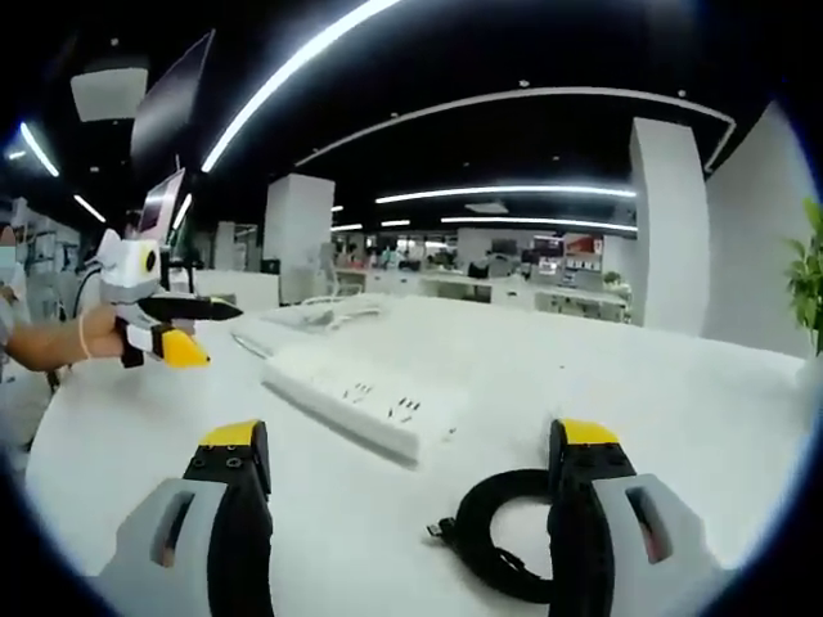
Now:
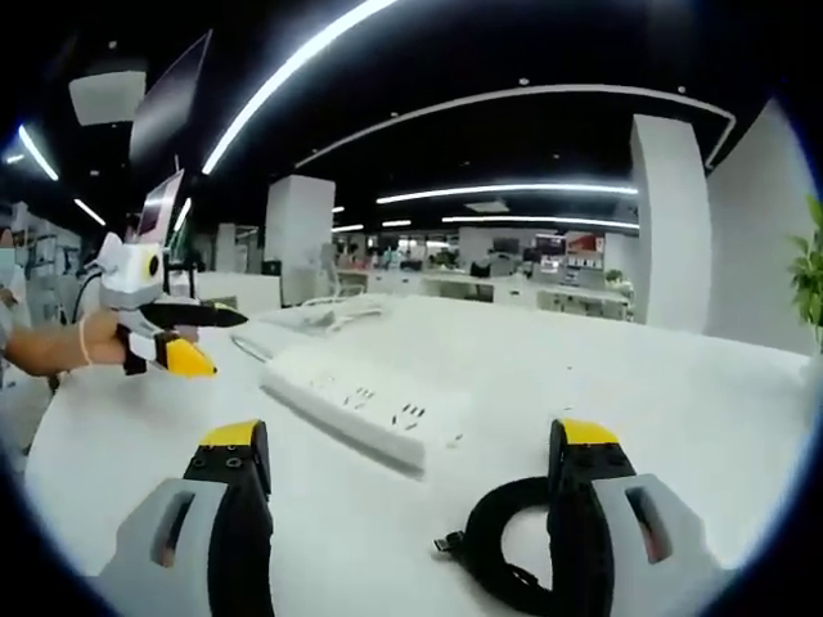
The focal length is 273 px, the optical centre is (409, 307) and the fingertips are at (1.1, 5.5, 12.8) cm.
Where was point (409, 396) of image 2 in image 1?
[405, 390]
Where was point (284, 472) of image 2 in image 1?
[283, 468]
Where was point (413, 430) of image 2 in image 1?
[408, 423]
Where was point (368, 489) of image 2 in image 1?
[365, 478]
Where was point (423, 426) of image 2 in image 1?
[418, 418]
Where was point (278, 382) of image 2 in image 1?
[278, 378]
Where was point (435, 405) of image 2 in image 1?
[430, 400]
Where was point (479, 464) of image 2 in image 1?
[473, 457]
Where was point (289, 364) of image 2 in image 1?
[289, 361]
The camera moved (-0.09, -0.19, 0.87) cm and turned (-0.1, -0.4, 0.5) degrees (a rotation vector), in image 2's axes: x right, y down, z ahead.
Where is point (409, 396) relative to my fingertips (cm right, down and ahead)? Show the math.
Same point in image 1: (405, 390)
Lens distortion: small
Without the rotation = (405, 390) rotated by (0.1, 0.4, -0.5) degrees = (408, 389)
Disparity in y = 389 - 396 = -7 px, too small to triangulate
Depth ≈ 20.7 cm
Right of the camera ≈ 0.0 cm
Down from the camera ≈ 7.0 cm
From the fingertips = (right, down, depth) - fingertips = (0.0, 7.0, 20.7) - (1.1, 5.5, 12.8) = (-1.1, 1.5, 7.9) cm
Between the fingers? no
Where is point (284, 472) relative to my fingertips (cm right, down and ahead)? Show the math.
Same point in image 1: (283, 468)
Lens distortion: too large to triangulate
Depth ≈ 14.2 cm
Right of the camera ≈ -8.2 cm
Down from the camera ≈ 10.9 cm
From the fingertips = (right, down, depth) - fingertips = (-8.2, 10.9, 14.2) - (1.1, 5.5, 12.8) = (-9.3, 5.4, 1.4) cm
Between the fingers? no
